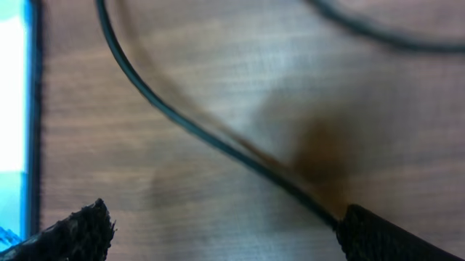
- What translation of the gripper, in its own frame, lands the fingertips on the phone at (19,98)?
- 4.6 in left, then 1.3 in up, then 2.0 in forward
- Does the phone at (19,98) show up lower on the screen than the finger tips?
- nope
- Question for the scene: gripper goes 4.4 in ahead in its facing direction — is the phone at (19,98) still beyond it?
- nope
